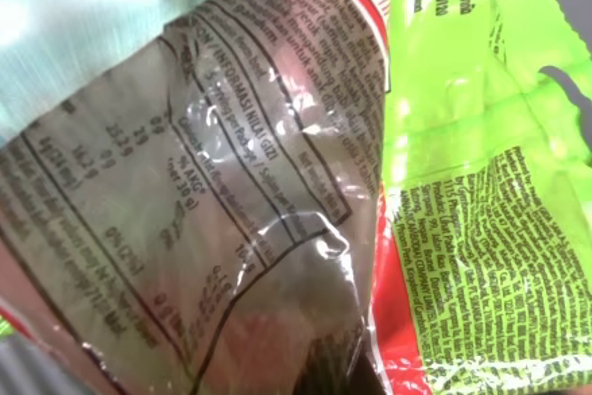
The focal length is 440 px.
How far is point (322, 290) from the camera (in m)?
0.08
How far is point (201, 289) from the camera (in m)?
0.07
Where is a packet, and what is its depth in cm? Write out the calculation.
Location: (157, 231)
Endpoints: (104, 72), (347, 377)
Size in pixels = √((347 − 104)² + (377 − 72)²) = 390 px
True size ≈ 6.7 cm
Distance = focal length × true size / size in pixels = 440 × 6.7 / 390 = 7.6 cm
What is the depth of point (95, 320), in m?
0.07
